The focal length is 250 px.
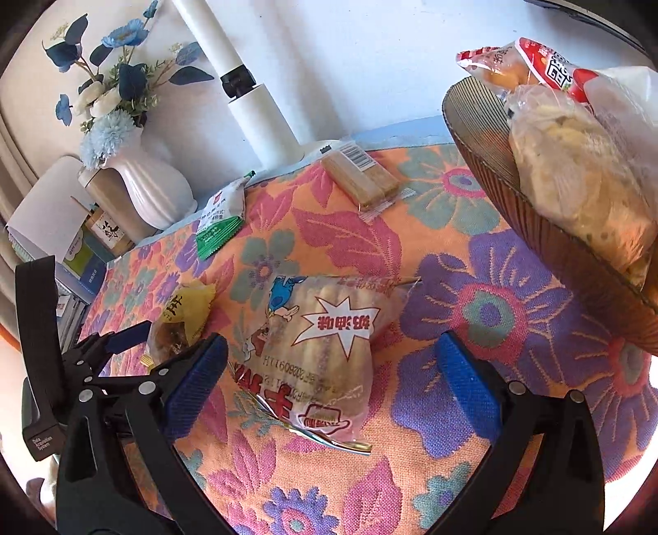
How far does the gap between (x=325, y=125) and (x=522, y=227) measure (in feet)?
0.97

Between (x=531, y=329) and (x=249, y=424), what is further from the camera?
(x=249, y=424)

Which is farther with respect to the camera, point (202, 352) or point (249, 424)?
point (249, 424)

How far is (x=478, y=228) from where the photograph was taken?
13.5 cm

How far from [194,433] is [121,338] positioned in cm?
11.5

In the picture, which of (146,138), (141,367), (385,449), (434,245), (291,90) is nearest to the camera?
(385,449)

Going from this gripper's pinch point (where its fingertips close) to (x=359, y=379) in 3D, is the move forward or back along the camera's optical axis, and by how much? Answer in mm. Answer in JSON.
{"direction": "back", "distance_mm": 40}

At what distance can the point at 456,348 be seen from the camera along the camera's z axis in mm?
87

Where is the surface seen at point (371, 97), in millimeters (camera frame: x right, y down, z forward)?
(54, -205, 262)

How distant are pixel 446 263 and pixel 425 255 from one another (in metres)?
0.01

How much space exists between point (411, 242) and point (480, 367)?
0.09 metres

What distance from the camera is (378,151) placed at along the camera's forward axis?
0.21 m

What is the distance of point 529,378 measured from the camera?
0.08m

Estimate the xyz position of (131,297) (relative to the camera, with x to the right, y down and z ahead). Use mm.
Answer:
(-263, 44, 262)

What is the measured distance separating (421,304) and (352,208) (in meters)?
0.09

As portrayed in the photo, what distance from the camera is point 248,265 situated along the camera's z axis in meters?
0.19

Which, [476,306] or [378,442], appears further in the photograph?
[476,306]

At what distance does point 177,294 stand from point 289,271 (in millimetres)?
86

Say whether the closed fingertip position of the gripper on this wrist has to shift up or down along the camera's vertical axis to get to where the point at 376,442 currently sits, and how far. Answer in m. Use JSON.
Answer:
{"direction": "down", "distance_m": 0.041}

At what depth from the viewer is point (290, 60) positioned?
9.02 inches

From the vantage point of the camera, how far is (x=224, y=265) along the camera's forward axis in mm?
204

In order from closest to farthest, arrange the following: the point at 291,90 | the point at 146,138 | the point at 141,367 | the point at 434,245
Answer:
the point at 434,245 < the point at 141,367 < the point at 291,90 < the point at 146,138

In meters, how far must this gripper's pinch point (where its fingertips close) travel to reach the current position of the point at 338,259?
0.05

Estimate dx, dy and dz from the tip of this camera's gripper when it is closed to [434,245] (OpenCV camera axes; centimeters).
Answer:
(6.2, -4.8, 1.3)

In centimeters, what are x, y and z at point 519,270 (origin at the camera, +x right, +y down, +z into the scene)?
(10.2, 0.3, 10.8)

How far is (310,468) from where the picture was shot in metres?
0.09

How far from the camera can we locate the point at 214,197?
0.23 m
